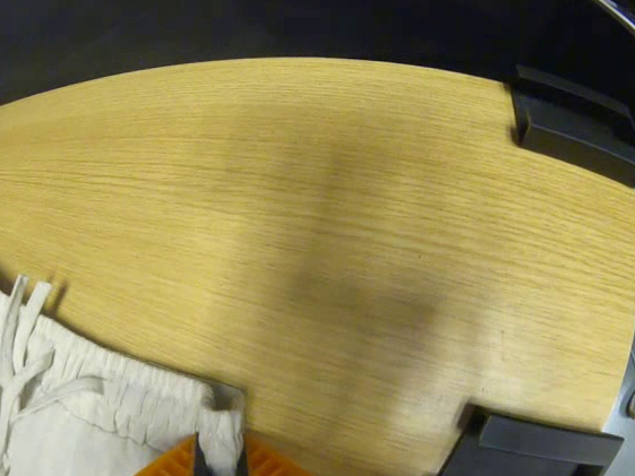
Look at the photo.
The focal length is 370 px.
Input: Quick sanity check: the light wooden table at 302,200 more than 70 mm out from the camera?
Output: yes
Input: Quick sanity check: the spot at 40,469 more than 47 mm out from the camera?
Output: yes
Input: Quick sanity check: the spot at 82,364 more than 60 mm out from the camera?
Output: yes
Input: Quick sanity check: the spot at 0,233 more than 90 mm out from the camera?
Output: yes
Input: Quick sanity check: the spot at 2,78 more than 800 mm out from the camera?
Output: no
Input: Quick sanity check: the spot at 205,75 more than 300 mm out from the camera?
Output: no
